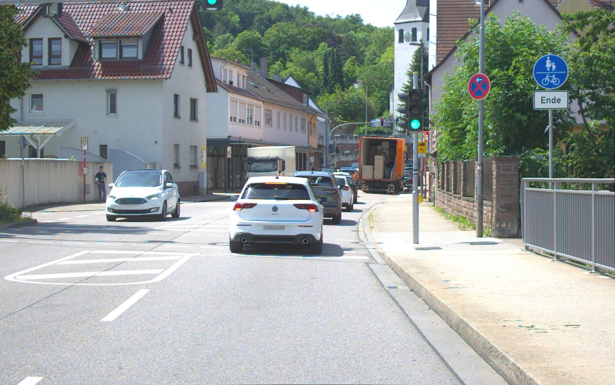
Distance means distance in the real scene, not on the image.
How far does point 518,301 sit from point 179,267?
673 cm

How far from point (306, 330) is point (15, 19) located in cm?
1964

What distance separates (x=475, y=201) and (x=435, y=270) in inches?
556

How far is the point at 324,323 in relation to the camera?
11349mm

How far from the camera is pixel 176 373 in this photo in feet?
27.4

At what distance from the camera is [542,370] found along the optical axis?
312 inches

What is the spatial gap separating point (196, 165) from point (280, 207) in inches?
1850

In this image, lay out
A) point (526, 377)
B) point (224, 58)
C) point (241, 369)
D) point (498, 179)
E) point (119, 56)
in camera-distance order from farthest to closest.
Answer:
point (224, 58) > point (119, 56) > point (498, 179) > point (241, 369) > point (526, 377)

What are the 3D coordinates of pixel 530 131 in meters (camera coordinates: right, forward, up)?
(5.25, 25.55, 1.31)

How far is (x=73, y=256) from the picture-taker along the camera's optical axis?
19.0 meters

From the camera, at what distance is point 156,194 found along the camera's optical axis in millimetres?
33480

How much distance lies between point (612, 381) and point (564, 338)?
6.37ft

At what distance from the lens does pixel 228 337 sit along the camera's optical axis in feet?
33.7

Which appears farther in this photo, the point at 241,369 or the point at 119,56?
the point at 119,56

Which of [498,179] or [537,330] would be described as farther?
[498,179]

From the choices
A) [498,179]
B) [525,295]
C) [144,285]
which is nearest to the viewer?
[525,295]

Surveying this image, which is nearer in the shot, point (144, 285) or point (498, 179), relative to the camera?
point (144, 285)

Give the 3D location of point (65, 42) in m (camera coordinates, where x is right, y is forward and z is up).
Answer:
(-14.82, 67.81, 8.97)

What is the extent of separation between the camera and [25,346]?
9437 mm

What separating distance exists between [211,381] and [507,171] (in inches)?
656

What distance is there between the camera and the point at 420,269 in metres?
16.5

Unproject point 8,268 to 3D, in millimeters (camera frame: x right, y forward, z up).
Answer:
(-4518, 16702, -1197)

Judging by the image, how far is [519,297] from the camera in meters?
12.7
